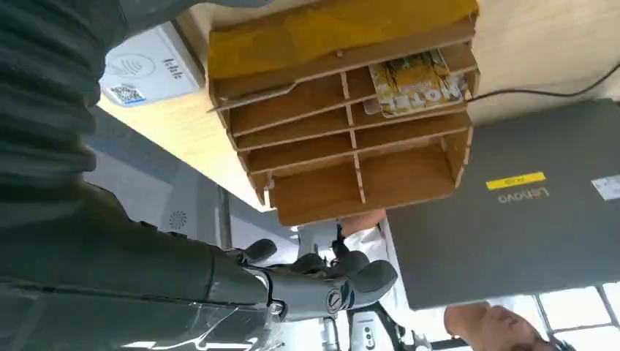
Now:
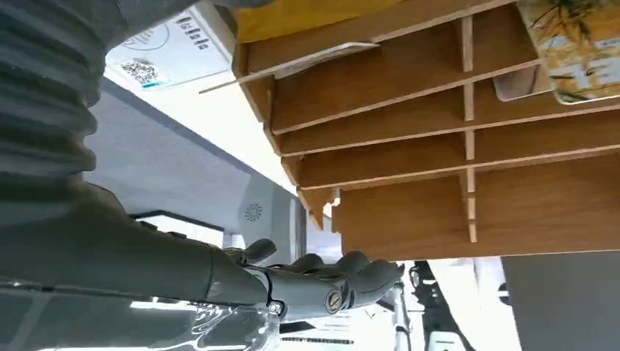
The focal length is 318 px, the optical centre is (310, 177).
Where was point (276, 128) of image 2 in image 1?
[235, 132]
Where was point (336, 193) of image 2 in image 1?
[270, 179]
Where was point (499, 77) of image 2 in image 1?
[365, 100]
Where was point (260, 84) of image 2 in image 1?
[224, 104]
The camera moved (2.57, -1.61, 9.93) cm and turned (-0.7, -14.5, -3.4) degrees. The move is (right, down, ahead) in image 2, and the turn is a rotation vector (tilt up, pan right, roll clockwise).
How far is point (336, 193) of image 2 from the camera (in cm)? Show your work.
Same point in image 1: (270, 179)
Lens distortion: small
Corrected for the turn = (270, 179) rotated by (0.7, 14.5, 3.4) degrees = (351, 175)
Disparity in y = 175 − 193 = -18 px
Pixels from centre = 175 − 177 = -2 px
Depth = (focal length × move down − pixels from centre × move ahead) / disparity = (318 × (-1.61) − (-2) × 9.93) / (-18) = (-511.98 − (-19.86)) / (-18) = -492.12 / (-18) = 27.3 cm
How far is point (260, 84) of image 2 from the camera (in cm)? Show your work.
Same point in image 1: (224, 104)
Lens distortion: small
Corrected for the turn = (224, 104) rotated by (0.7, 14.5, 3.4) degrees = (311, 100)
Disparity in x = 311 − 260 = 51 px
Pixels from centre = 311 − 310 = 1 px
Depth = (focal length × move right − pixels from centre × move ahead) / disparity = (318 × 2.57 − 1 × 9.93) / 51 = (817.26 − 9.93) / 51 = 807.33 / 51 = 15.8 cm
